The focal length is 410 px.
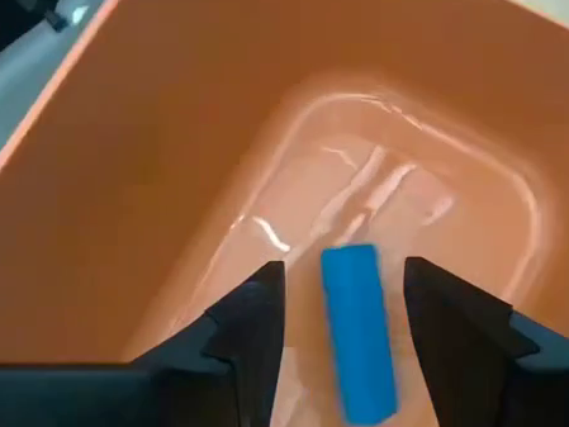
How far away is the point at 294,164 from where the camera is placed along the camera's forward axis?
0.684 ft

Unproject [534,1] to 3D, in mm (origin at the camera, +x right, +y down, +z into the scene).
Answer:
(82, -70, 130)

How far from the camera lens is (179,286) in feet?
0.660

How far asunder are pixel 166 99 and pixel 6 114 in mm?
1271

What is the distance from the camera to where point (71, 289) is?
14.3 centimetres

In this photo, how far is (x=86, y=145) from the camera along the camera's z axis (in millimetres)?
114

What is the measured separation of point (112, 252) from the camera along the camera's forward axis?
153mm

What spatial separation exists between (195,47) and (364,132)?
10.4 centimetres

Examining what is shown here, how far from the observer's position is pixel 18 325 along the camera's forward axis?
12.9 centimetres

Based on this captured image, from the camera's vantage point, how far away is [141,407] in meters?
0.036

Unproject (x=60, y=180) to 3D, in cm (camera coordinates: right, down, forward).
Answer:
(-6.1, -0.9, 11.4)

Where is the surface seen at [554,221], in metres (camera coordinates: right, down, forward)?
(0.129, 0.004, 0.189)

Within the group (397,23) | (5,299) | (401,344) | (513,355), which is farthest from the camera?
(401,344)

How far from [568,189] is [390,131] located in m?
0.086

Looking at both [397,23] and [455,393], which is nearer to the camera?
[455,393]

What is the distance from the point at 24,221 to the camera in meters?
0.110

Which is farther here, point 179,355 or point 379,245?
point 379,245

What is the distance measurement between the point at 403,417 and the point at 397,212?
0.097 meters

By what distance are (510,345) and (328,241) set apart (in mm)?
142

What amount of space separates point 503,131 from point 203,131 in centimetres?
13.9

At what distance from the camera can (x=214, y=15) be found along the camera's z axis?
0.130m

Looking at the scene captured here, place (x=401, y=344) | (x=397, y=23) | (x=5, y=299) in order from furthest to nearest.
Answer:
(x=401, y=344) → (x=397, y=23) → (x=5, y=299)

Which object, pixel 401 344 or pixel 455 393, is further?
pixel 401 344
